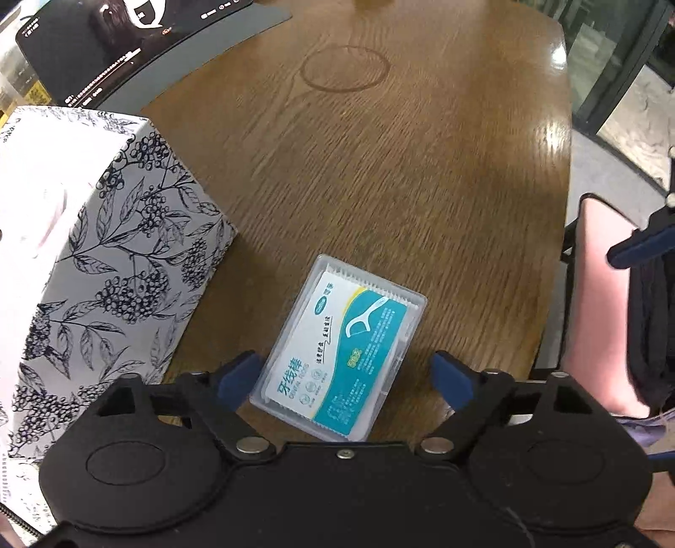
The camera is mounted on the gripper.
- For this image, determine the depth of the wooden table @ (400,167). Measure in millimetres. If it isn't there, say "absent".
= 183
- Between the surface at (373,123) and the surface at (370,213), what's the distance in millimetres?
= 72
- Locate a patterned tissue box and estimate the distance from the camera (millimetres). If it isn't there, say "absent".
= (105,253), 94 mm
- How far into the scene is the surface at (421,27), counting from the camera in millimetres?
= 238
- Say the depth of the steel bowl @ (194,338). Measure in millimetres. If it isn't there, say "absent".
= absent
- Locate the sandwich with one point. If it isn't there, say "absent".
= absent
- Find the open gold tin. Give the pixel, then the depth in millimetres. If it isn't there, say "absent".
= absent
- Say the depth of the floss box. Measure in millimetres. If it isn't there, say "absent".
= 129
